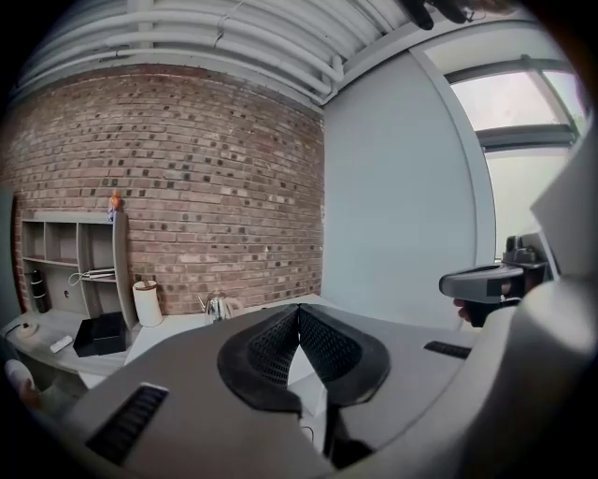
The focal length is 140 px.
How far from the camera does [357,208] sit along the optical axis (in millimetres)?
955

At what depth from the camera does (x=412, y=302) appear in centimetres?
63.6

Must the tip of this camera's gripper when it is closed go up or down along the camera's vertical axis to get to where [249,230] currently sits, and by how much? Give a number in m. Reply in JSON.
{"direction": "up", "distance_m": 0.091}

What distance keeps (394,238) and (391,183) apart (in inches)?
13.41

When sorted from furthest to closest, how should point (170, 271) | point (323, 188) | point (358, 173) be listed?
point (323, 188) → point (358, 173) → point (170, 271)

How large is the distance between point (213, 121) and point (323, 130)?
98.1 cm

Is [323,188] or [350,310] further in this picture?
[323,188]

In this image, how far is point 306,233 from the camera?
3.619ft

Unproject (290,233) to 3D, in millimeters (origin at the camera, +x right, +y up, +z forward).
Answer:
(-47, 24, 1024)

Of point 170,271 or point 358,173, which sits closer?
point 170,271

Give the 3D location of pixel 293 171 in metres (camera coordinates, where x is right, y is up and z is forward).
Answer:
(-0.020, 0.495, 1.012)

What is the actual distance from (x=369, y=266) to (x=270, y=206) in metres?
0.784

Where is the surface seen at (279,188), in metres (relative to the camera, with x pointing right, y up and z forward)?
(-0.118, 0.340, 0.958)

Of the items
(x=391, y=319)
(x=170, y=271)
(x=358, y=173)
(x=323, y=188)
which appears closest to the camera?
(x=170, y=271)

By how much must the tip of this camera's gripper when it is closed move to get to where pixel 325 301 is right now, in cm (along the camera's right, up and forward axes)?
(21.9, -45.5, 91.6)

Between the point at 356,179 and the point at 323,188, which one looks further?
the point at 323,188

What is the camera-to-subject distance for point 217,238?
75.0 cm

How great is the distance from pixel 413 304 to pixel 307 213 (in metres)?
0.954

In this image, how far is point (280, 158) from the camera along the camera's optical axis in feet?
3.095

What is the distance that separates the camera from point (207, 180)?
2.282 ft

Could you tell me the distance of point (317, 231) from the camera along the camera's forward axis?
116.7 centimetres

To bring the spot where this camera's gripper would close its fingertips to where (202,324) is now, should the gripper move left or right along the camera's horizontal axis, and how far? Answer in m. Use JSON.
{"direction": "left", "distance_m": 0.512}

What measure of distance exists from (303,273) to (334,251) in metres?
0.316

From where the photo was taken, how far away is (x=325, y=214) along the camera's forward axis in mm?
1195

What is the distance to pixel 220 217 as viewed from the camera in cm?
75.6

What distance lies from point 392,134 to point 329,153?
1.855ft

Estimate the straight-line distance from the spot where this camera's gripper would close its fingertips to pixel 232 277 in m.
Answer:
0.828
